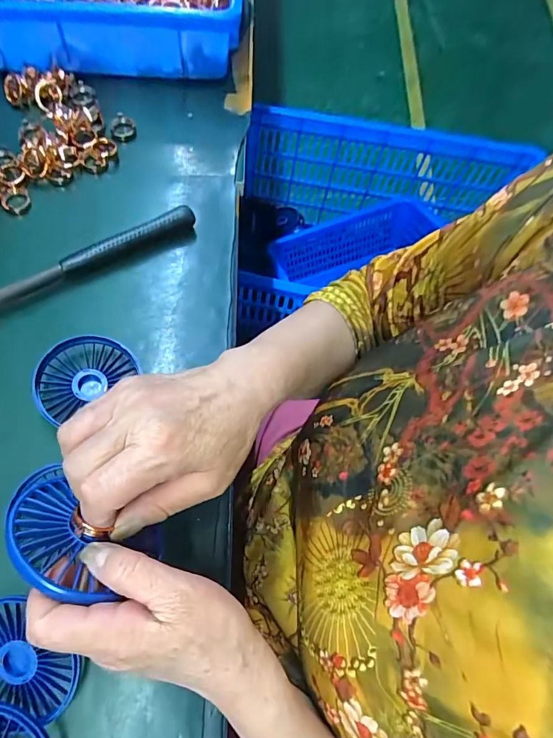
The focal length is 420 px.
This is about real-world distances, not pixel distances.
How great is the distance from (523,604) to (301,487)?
0.15 m

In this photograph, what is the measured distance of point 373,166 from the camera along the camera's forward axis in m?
1.19

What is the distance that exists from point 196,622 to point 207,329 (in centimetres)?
26.6

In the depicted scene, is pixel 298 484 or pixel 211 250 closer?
pixel 298 484

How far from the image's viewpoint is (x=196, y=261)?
0.42 meters

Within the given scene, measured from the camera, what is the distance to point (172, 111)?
1.692 feet

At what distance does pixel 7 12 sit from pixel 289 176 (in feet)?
2.62

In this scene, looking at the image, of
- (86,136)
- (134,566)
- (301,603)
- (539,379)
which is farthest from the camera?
(86,136)

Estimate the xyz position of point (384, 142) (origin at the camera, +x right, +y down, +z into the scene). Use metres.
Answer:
(0.219, -0.472, 1.135)

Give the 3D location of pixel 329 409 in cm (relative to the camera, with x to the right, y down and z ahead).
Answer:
(3.1, 3.2, 28.4)

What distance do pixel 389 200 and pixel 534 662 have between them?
1.18m

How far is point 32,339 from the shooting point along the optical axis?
0.35 m

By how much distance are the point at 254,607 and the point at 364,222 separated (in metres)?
1.03

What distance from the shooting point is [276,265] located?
1.15 meters

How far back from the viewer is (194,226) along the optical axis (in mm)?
444

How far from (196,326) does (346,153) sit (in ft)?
3.02

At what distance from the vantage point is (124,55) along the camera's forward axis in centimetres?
50.7

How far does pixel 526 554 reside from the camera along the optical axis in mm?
162

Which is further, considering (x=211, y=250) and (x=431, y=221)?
(x=431, y=221)

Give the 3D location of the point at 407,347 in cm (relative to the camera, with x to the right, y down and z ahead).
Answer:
(7.1, -0.6, 26.7)

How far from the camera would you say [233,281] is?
0.42m

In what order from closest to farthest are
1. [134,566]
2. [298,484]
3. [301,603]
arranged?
[134,566]
[301,603]
[298,484]

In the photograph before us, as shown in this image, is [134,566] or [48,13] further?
[48,13]
